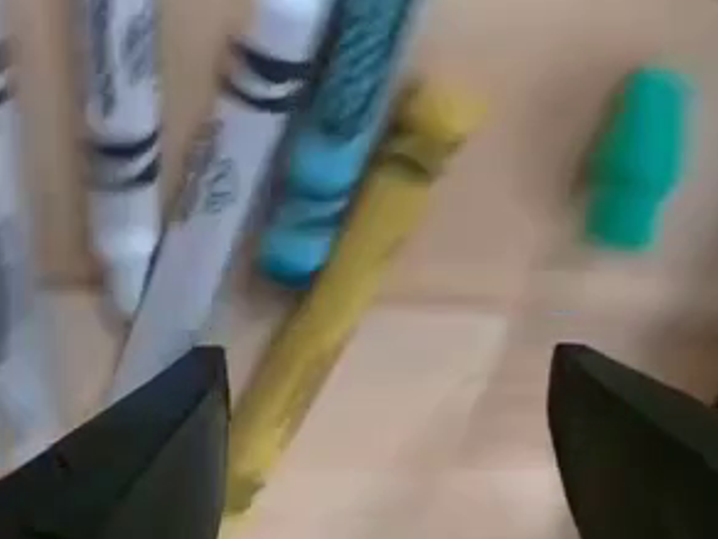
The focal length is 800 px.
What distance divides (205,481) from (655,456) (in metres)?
0.047

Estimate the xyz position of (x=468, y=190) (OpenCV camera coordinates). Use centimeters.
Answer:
(1.5, -1.1, 10.8)

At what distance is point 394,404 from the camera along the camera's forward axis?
0.129m

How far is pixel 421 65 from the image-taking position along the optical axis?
0.313 ft

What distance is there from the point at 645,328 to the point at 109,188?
0.292 ft

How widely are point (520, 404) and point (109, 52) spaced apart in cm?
8.9

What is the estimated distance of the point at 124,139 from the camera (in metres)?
0.088

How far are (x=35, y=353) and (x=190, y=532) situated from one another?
0.037 meters

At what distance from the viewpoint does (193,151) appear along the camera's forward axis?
95 millimetres

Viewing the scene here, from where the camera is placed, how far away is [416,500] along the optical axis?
0.146 m

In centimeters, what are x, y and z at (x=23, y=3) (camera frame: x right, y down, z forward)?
(-3.5, -2.8, 8.1)

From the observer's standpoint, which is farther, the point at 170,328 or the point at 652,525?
the point at 170,328

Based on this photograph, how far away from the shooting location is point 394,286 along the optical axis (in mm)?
115

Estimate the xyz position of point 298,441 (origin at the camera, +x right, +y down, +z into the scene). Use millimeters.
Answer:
(-10, 27, 128)

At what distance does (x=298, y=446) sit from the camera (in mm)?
129

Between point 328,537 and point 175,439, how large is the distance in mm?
77

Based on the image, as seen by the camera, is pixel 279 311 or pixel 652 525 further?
pixel 279 311

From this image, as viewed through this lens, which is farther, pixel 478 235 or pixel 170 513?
pixel 478 235

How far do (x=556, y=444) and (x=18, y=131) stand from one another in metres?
0.076

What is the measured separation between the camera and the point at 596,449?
0.304ft

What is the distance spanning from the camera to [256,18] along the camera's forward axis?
0.087 m
